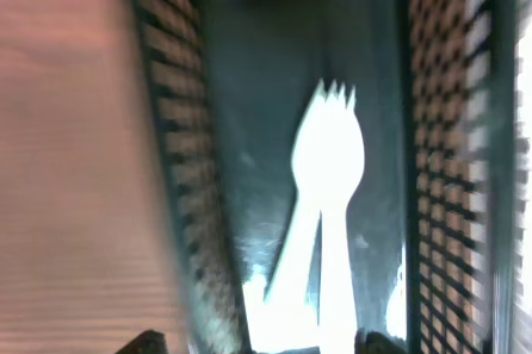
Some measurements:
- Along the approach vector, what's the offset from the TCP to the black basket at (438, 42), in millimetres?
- Roughly 119 mm
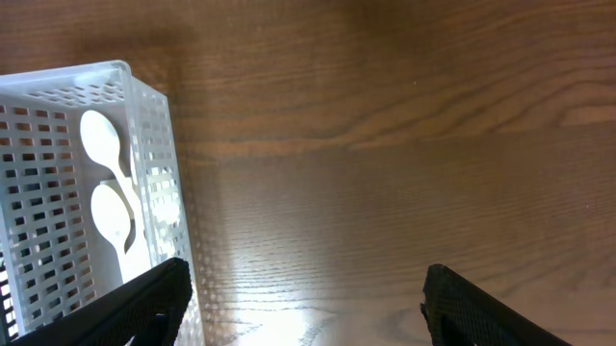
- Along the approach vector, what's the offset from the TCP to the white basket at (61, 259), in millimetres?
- Roughly 160 mm
